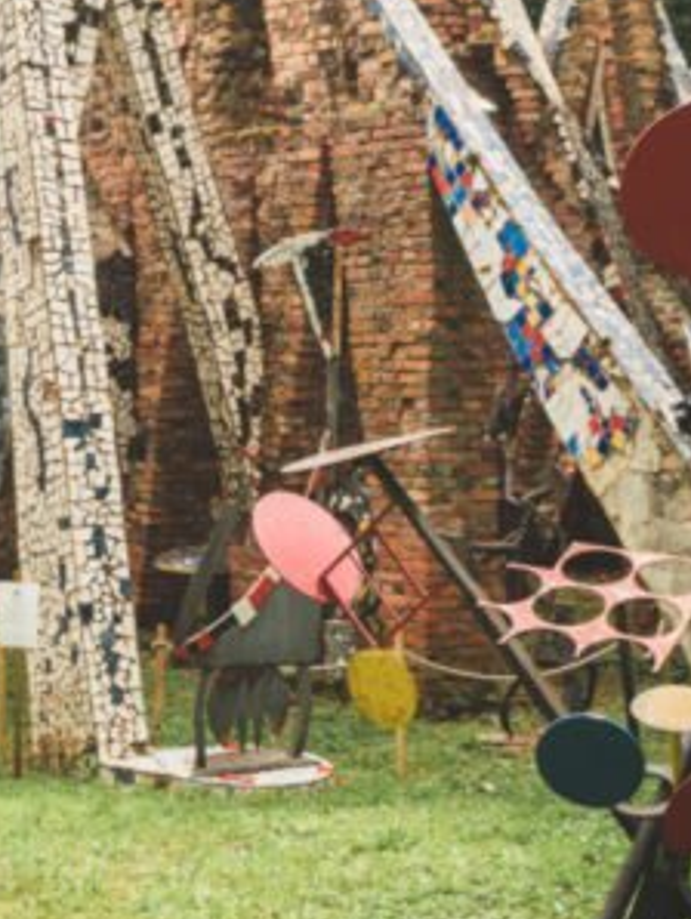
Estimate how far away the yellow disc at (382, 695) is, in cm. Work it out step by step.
Edge pixels: (390, 647), (390, 733)
Actual span ≈ 25.6 cm
Apparent span = 733 - 647 = 86 px
Focal length ≈ 1940 px
Distance from the camera = focal length × actual span / apparent span = 1940 × 25.6 / 86 = 577.5 cm
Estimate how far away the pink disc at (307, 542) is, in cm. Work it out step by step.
Edge pixels: (257, 499), (359, 600)
Actual span ≈ 36.8 cm
Apparent span = √((359 - 257)² + (600 - 499)²) = 144 px
Distance from the camera = focal length × actual span / apparent span = 1940 × 36.8 / 144 = 495.8 cm
